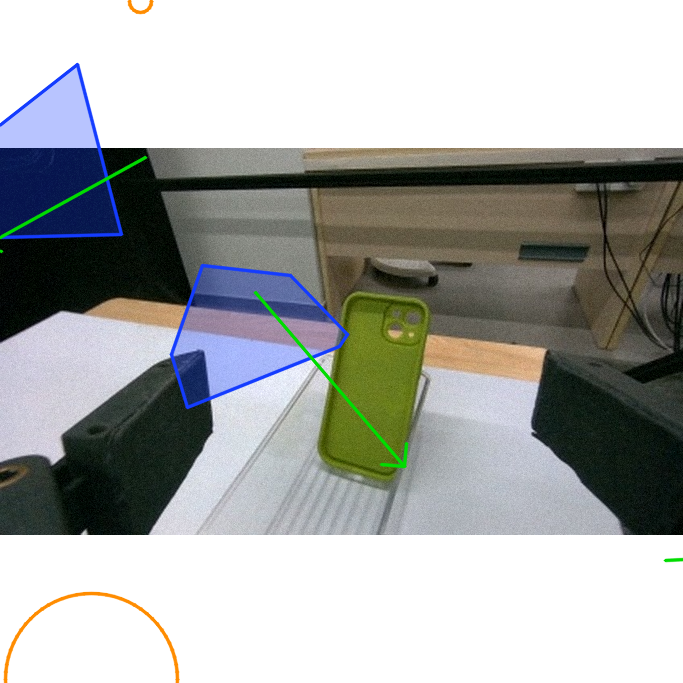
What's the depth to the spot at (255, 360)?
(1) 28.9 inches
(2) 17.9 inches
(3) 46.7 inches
2
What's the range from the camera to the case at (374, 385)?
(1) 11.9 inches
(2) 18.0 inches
1
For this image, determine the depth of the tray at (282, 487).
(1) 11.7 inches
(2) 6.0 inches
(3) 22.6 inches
1
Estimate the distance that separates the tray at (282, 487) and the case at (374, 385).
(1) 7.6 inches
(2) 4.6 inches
2
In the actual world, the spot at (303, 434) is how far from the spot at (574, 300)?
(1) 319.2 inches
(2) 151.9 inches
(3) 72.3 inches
3
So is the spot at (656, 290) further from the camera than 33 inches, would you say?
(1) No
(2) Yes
2
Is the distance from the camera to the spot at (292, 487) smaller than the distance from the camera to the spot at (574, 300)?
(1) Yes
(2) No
1
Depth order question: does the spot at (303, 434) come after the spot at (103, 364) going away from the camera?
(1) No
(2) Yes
1
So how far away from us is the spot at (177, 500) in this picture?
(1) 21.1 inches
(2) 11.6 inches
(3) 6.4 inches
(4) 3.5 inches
2
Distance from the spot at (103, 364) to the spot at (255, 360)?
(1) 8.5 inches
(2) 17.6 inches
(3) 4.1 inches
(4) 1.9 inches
1
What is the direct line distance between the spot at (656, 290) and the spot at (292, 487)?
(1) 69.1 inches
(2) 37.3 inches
1
